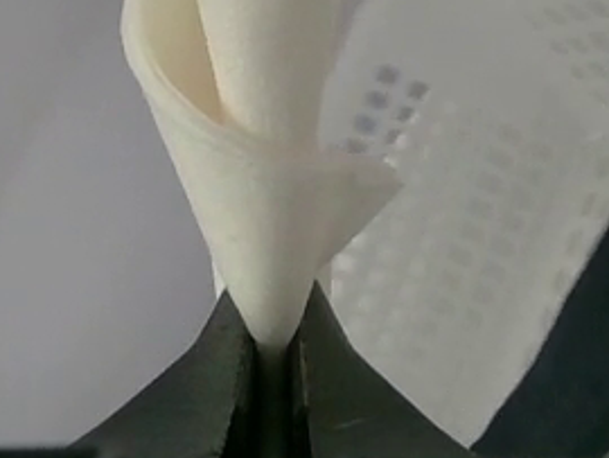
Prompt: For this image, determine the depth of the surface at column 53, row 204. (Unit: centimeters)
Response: 51.7 cm

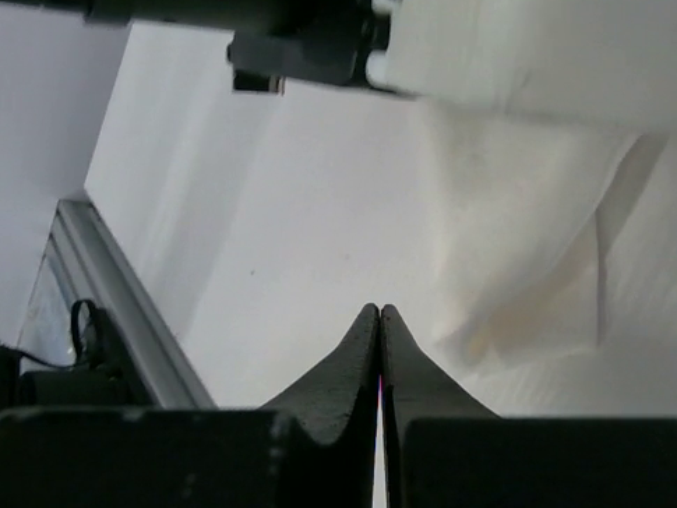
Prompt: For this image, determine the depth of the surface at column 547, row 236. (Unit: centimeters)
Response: 18.4 cm

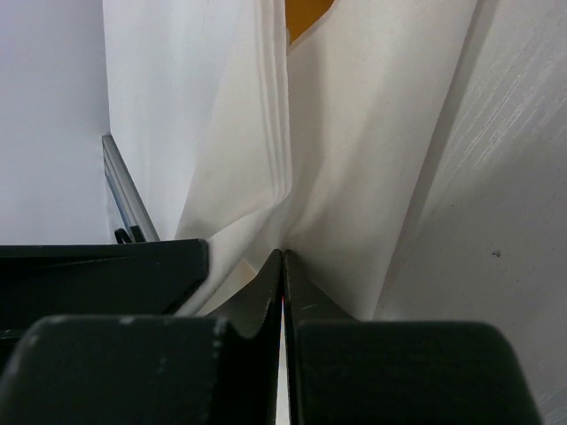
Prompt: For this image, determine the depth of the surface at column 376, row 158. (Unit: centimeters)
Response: 11.0 cm

